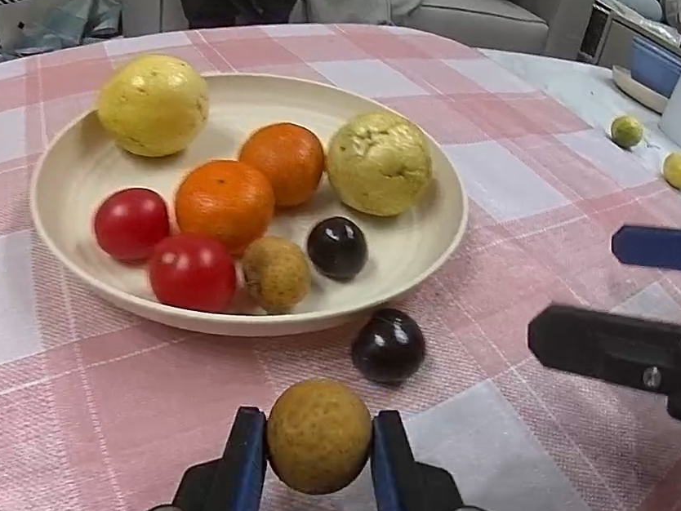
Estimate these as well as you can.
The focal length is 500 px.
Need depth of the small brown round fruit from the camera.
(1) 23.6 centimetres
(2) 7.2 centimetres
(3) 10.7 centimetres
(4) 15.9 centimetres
3
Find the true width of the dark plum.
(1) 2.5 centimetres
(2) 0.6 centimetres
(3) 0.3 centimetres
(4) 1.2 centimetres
1
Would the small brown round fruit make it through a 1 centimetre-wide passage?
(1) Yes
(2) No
2
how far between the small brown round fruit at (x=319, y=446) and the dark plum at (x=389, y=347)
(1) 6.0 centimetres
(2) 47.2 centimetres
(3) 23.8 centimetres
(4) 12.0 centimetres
1
